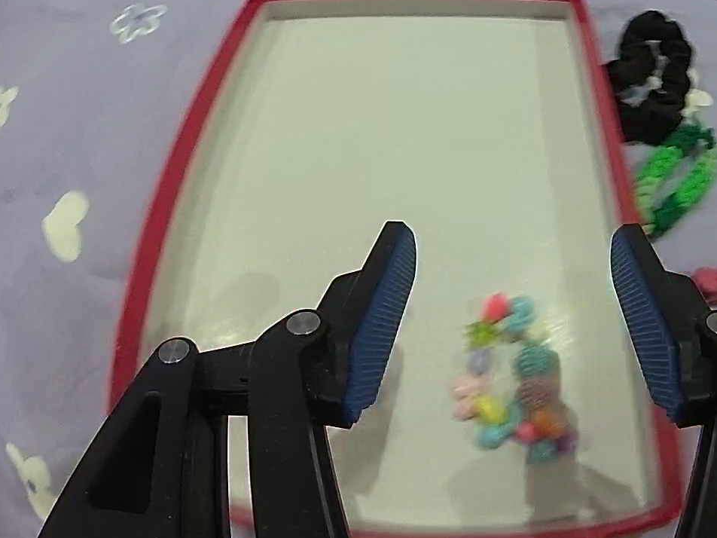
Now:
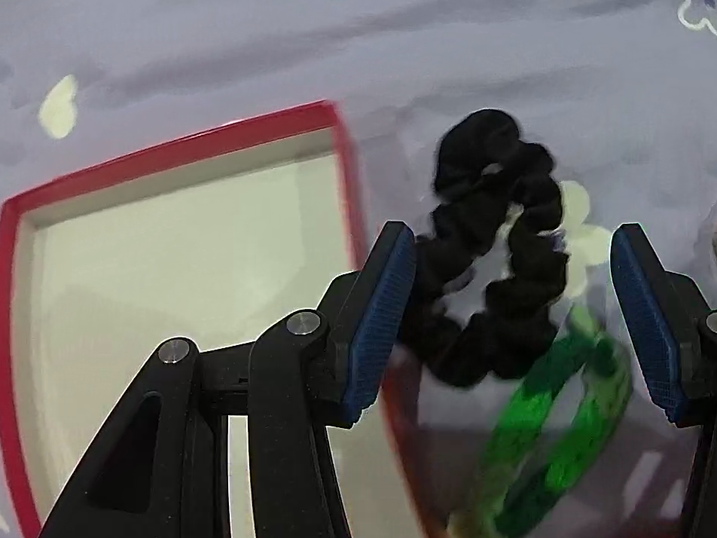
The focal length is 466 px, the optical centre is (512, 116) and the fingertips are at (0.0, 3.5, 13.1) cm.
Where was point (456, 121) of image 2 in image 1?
[639, 13]
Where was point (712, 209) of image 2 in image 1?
out of view
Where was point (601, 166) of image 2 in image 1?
[705, 65]
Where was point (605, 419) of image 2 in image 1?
[709, 172]
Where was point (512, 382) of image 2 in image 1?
[652, 149]
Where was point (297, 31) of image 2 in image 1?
out of view
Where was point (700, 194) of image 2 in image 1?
out of view
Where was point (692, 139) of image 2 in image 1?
out of view
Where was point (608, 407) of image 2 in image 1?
[711, 167]
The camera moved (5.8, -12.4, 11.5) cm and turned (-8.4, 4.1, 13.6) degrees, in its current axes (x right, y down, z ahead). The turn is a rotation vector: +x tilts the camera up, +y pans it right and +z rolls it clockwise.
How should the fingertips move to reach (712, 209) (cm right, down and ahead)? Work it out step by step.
Same point in image 1: out of view, so can't triangulate
Depth: about 17.2 cm
Right of the camera: about 8.0 cm
Down from the camera: about 3.8 cm
Offset = (right, down, depth) - fingertips = (8.0, 3.8, 17.2) - (0.0, 3.5, 13.1) = (8.0, 0.3, 4.1) cm
Between the fingers? no
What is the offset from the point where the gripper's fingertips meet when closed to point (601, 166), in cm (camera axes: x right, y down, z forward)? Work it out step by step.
Same point in image 1: (705, 65)
Lens distortion: small
With the camera's turn undone = (705, 65) rotated by (8.4, -4.1, -13.6) degrees = (648, -44)
Shift in y = -44 - 166 = -210 px
Pixels from centre = -44 - 116 = -160 px
Depth = (focal length * move down - pixels from centre * move ahead) / shift = (466 * (-12.4) - (-160) * 11.5) / (-210) = (-5778.4 - (-1840)) / (-210) = -3938.4 / (-210) = 18.8 cm
Right of the camera = (x - centre x) * depth / focal length = (601 - 512) * 18.8 / 466 = 3.6 cm
Down from the camera = (y - centre y) * depth / focal length = (166 - 116) * 18.8 / 466 = 2.0 cm
Offset = (right, down, depth) - fingertips = (3.6, 2.0, 18.8) - (0.0, 3.5, 13.1) = (3.6, -1.5, 5.7) cm
Between the fingers? no
